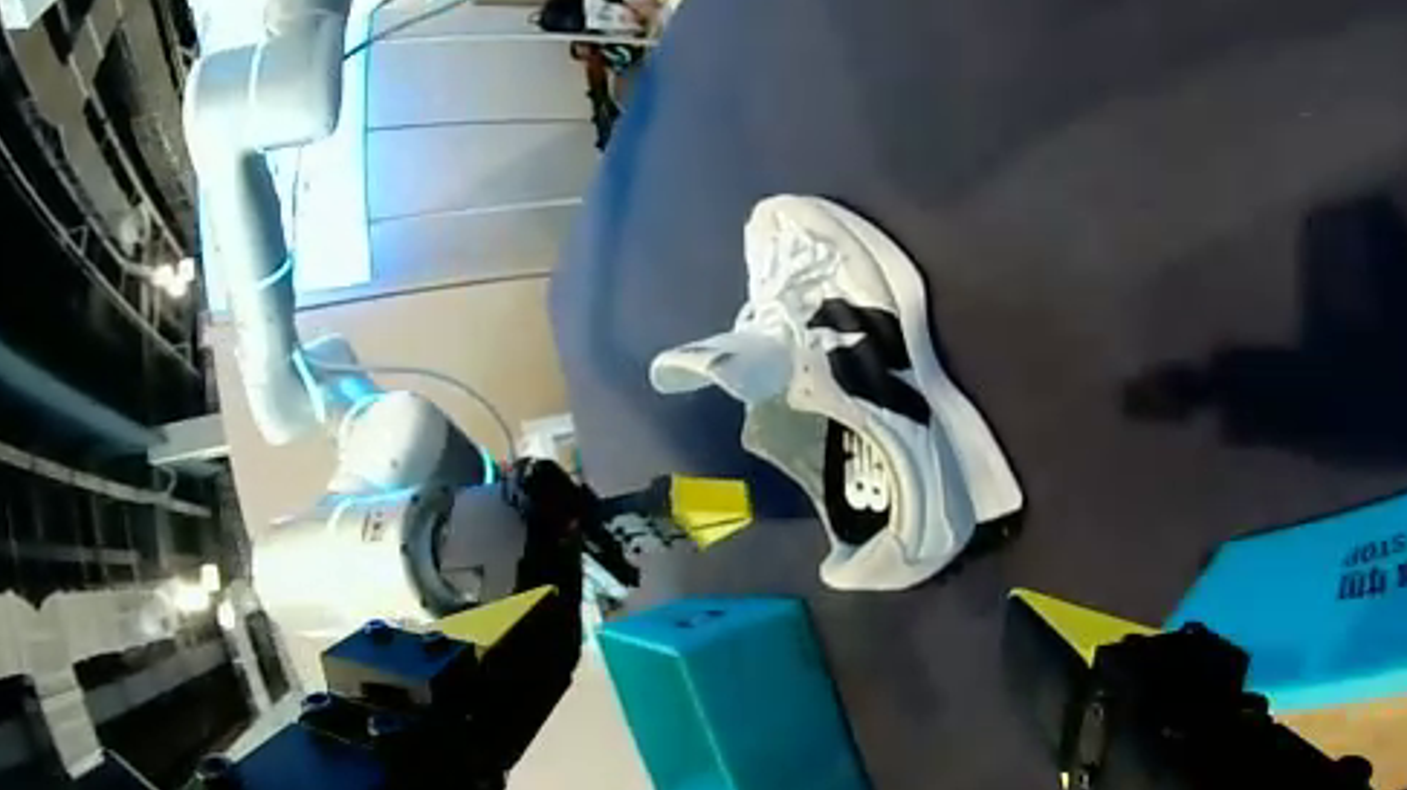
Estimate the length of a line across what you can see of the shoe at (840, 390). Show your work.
Real size: about 20.2 cm
Edge pixels: (749, 285), (968, 536)
Size in the image = sqrt((968 - 749)^2 + (536 - 285)^2) = 333 px
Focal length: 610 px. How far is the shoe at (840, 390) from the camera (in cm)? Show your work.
Depth = focal length * real size / size in the image = 610 * 20.2 / 333 = 37.0 cm
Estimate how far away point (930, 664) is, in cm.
43.9
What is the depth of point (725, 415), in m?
0.645
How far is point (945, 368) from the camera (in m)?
0.389
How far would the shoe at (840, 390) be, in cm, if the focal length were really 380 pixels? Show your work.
Depth = focal length * real size / size in the image = 380 * 20.2 / 333 = 23.1 cm
